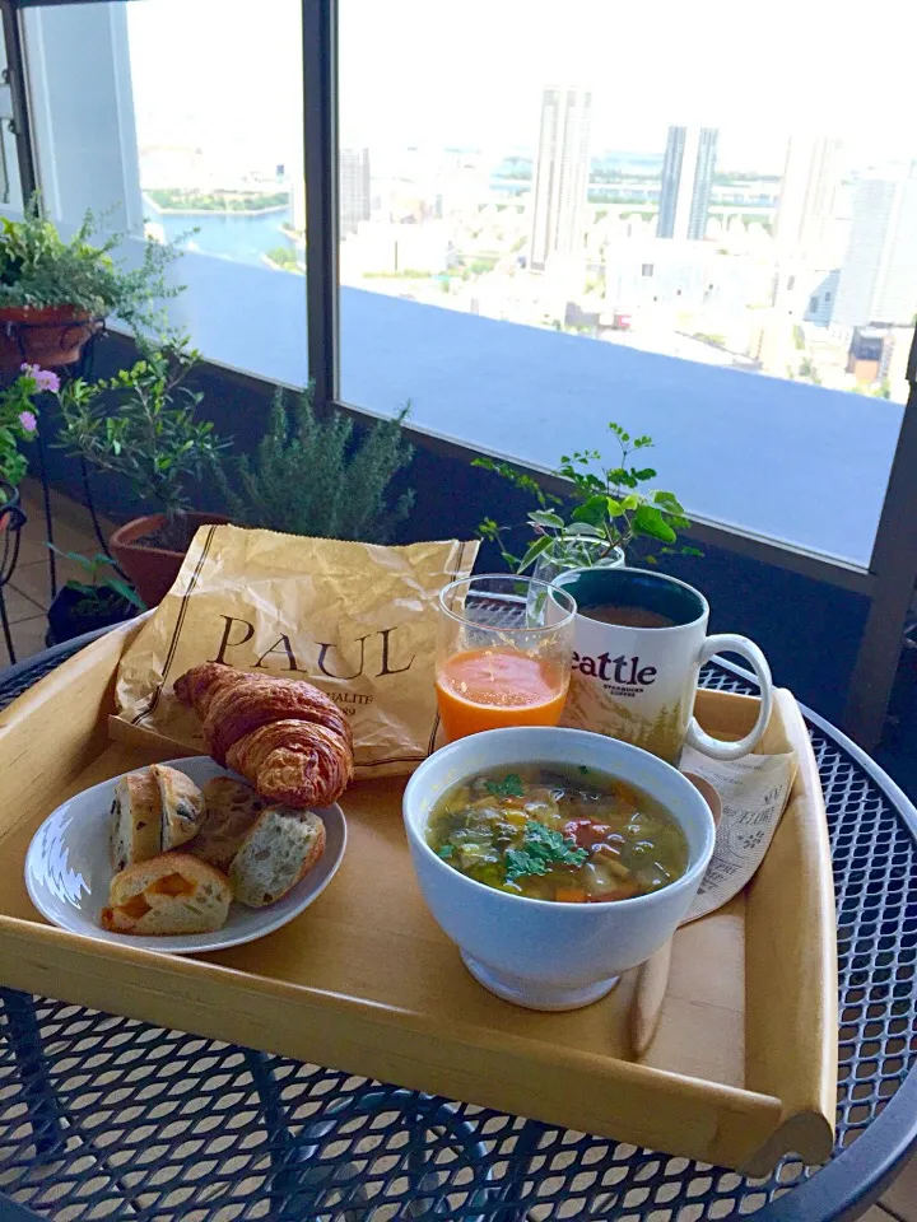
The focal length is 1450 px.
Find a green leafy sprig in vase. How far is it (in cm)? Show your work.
Pixel: (592, 512)
Opposite edges: (480, 532), (674, 494)
Apparent size = sqrt((674 - 480)^2 + (532 - 494)^2) = 198 px
Physical size: about 13.7 cm
Distance from the camera = focal length * physical size / apparent size = 1450 * 13.7 / 198 = 100.3 cm
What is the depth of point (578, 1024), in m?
0.66
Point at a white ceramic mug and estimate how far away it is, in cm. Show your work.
Pixel: (651, 665)
Opposite edges: (567, 573), (735, 759)
Apparent size = sqrt((735 - 567)^2 + (759 - 573)^2) = 251 px
Physical size: about 13.7 cm
Distance from the camera = focal length * physical size / apparent size = 1450 * 13.7 / 251 = 79.1 cm
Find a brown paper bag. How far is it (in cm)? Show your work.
Pixel: (299, 635)
Opposite edges: (129, 648), (434, 630)
Apparent size = sqrt((434 - 129)^2 + (648 - 630)^2) = 306 px
Physical size: about 18.9 cm
Distance from the camera = focal length * physical size / apparent size = 1450 * 18.9 / 306 = 89.6 cm
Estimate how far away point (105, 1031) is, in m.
0.69
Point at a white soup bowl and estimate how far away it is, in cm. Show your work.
Pixel: (549, 927)
Opposite edges: (485, 731), (608, 990)
Apparent size = sqrt((608 - 485)^2 + (990 - 731)^2) = 287 px
Physical size: about 12.6 cm
Distance from the camera = focal length * physical size / apparent size = 1450 * 12.6 / 287 = 63.7 cm
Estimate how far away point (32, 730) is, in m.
0.82
